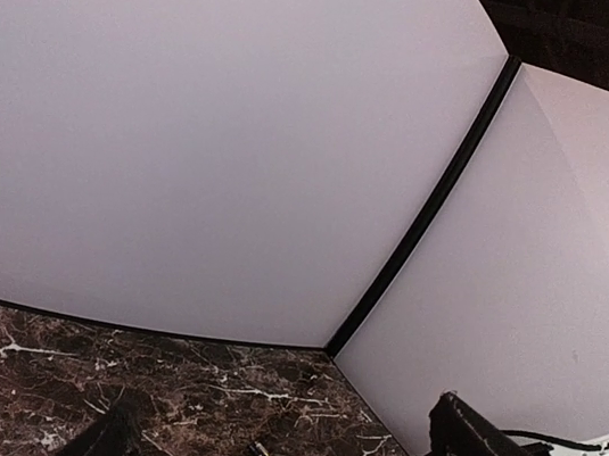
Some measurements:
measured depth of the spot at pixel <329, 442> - 26.6 inches.
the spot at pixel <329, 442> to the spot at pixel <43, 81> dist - 30.4 inches.
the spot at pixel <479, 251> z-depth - 34.0 inches.
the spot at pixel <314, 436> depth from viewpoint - 26.4 inches.
